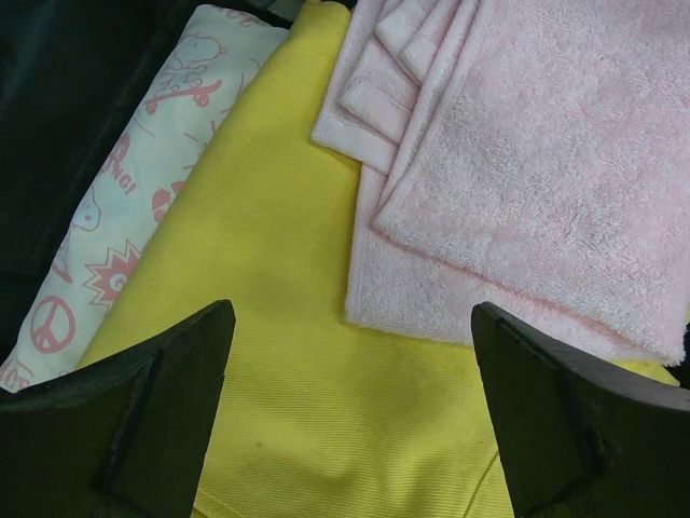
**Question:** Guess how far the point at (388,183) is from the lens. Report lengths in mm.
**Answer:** About 205 mm

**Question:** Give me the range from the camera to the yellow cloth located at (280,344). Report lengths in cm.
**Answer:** About 21.3 cm

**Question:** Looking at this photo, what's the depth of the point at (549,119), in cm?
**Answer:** About 19.1 cm

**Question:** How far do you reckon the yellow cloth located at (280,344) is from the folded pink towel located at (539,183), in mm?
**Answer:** About 146 mm

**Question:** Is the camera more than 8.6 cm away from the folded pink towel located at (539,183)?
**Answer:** Yes

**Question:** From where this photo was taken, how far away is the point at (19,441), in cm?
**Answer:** About 5.5 cm

